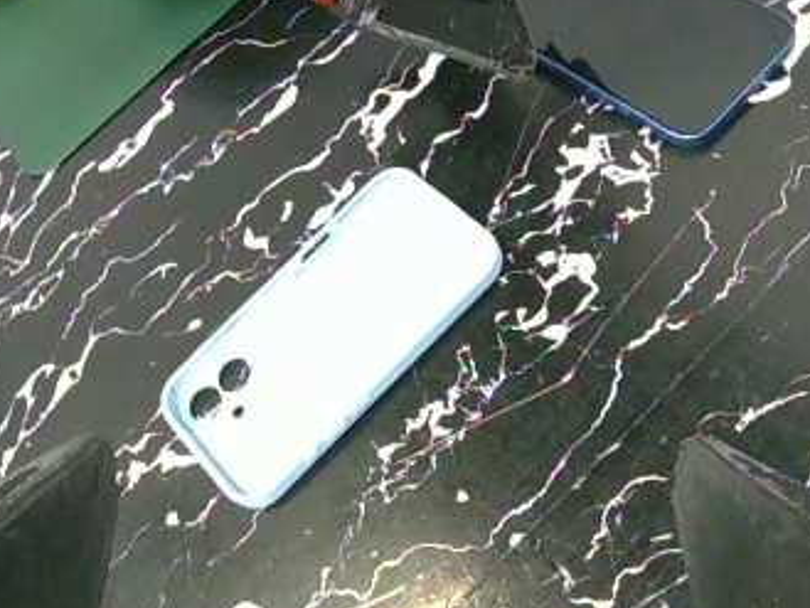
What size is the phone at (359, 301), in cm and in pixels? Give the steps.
Real size ≈ 15.2 cm
Edges: (200, 461), (454, 207)
Apparent size = sqrt((454 - 200)^2 + (461 - 207)^2) = 359 px
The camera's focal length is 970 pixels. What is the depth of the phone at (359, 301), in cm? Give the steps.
Depth = focal length * real size / apparent size = 970 * 15.2 / 359 = 41.1 cm
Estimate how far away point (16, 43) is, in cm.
57.5
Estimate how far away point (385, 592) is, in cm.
36.0
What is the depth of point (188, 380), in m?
0.427
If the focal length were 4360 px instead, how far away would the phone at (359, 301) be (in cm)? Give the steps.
Depth = focal length * real size / apparent size = 4360 * 15.2 / 359 = 184.6 cm
